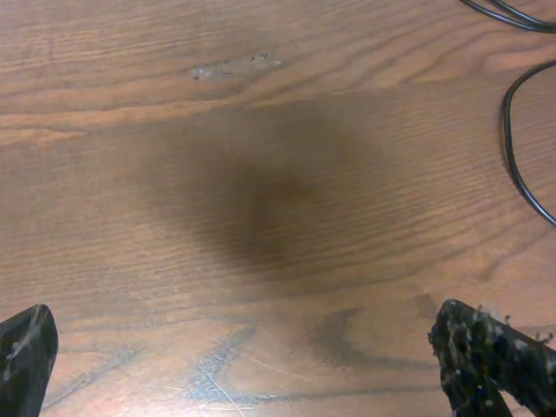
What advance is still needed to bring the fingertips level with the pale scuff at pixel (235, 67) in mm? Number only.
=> 294
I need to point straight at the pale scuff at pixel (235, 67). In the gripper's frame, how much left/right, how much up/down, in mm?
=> left: 4, up: 44
